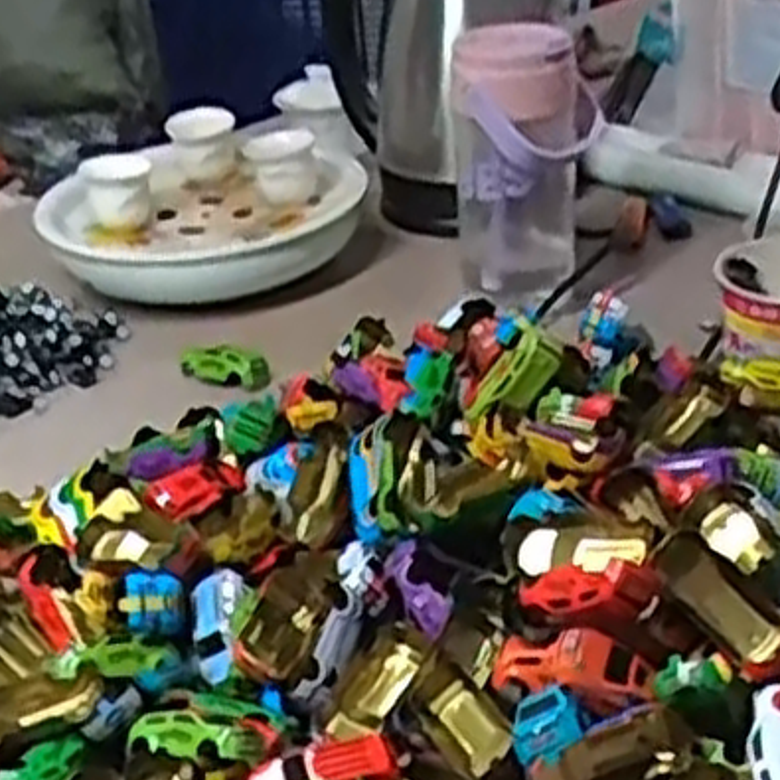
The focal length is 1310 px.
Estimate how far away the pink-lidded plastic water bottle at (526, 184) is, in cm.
87.0
